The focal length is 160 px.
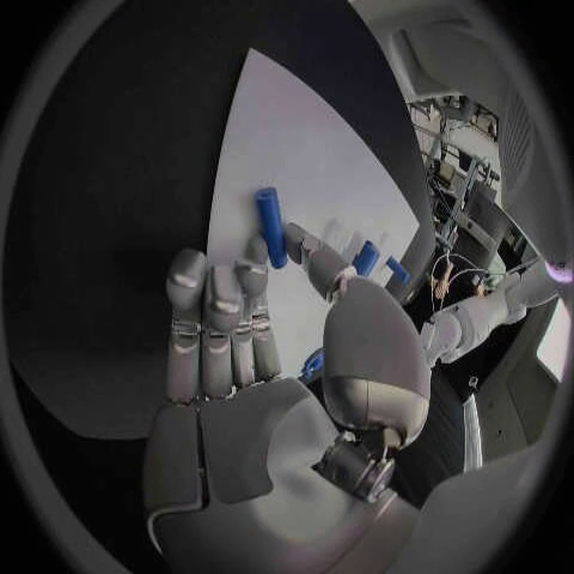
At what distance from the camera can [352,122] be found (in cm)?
9.5

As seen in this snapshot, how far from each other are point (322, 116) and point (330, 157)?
0.027 m

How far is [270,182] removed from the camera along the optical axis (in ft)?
0.323

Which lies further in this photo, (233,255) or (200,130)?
(233,255)

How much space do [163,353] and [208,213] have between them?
13.2cm

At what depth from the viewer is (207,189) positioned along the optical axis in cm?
8.7

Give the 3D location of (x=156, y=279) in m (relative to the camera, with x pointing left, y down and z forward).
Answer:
(0.096, -0.004, 0.099)

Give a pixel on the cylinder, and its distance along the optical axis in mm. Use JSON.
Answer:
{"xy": [273, 226], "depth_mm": 107}

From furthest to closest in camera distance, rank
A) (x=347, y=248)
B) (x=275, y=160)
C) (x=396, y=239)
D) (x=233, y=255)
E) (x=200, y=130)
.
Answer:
(x=396, y=239), (x=347, y=248), (x=233, y=255), (x=275, y=160), (x=200, y=130)

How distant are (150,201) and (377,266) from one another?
0.288m

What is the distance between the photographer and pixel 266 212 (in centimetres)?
9.8

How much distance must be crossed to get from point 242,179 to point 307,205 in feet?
0.182

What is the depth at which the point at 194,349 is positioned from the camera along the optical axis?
77 mm

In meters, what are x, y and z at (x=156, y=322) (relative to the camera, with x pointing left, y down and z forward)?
(0.115, 0.026, 0.116)

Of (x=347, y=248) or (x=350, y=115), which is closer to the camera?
(x=350, y=115)

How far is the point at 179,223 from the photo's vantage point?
0.292 feet

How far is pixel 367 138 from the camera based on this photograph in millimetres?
109

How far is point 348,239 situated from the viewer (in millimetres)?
157
